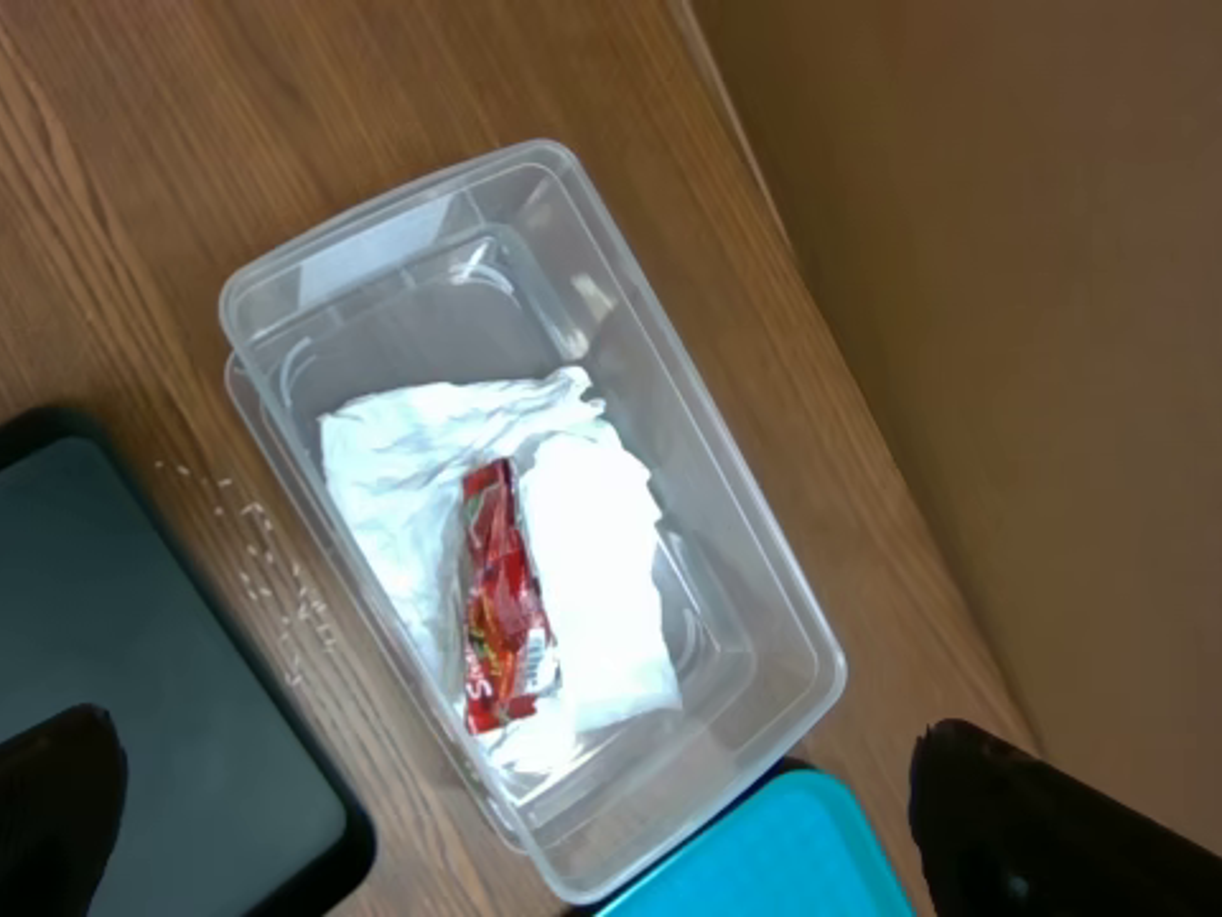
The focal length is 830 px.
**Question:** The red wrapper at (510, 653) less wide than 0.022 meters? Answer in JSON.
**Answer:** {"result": false}

